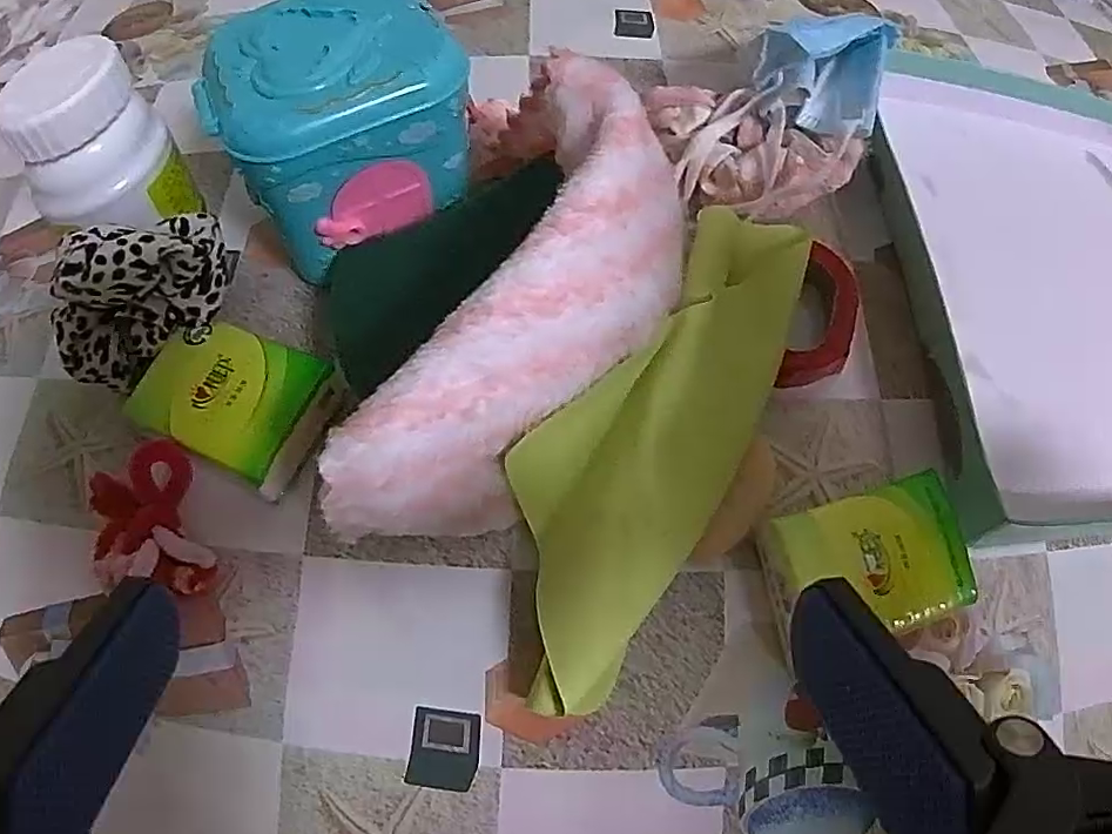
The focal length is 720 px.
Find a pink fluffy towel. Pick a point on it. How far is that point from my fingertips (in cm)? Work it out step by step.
Where the fingertips would meet: at (480, 565), depth ≈ 13.1 cm
Pink fluffy towel: at (592, 283), depth ≈ 17.8 cm
Forward = object depth - fingertip depth = 17.8 - 13.1 = 4.7 cm
Right of the fingertips ≈ 2.8 cm
Down from the fingertips ≈ -5.8 cm
Straight-line distance = √(forward² + right² + down²) = √(4.7² + 2.8² + (-5.8)²) = 8.0 cm
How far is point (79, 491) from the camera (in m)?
0.236
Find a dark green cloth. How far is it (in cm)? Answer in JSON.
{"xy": [397, 288], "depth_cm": 23.5}
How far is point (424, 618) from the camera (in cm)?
21.1
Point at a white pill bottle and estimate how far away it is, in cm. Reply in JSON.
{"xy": [96, 150], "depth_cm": 21.0}
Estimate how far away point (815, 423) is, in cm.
23.1
